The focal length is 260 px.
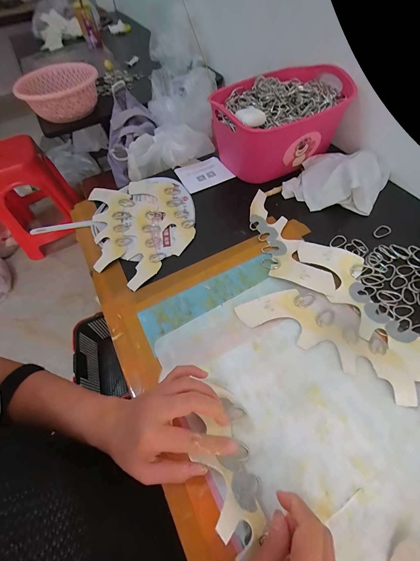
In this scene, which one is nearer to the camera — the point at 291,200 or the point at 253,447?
the point at 253,447

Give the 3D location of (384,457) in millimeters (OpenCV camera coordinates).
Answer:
(186, 188, 275)

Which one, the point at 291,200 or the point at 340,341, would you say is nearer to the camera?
the point at 340,341

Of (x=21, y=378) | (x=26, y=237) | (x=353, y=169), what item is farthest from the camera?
(x=26, y=237)

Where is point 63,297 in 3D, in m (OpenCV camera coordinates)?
(-0.749, 0.087, 1.322)

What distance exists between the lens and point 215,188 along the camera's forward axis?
0.547m

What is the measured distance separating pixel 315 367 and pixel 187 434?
0.181m

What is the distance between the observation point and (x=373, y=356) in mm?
331

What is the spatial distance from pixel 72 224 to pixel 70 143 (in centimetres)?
147.0

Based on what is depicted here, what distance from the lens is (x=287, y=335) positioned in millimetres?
357

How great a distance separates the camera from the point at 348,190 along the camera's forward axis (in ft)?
1.491

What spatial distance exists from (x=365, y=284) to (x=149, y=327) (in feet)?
1.093

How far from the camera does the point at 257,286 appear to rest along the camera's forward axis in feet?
1.335

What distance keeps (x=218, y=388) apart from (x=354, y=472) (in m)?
0.165

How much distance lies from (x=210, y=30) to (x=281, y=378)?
119.1cm

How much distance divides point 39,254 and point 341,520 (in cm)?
175.6

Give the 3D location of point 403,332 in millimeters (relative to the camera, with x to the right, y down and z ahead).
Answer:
(258, 69, 345)

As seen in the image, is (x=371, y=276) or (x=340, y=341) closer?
(x=340, y=341)

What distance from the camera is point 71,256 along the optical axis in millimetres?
1476

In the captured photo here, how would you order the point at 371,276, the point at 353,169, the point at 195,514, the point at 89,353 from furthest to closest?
1. the point at 89,353
2. the point at 353,169
3. the point at 371,276
4. the point at 195,514

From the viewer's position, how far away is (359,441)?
28.5cm

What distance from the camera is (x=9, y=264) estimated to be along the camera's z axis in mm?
1505

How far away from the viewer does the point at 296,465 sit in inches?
10.95
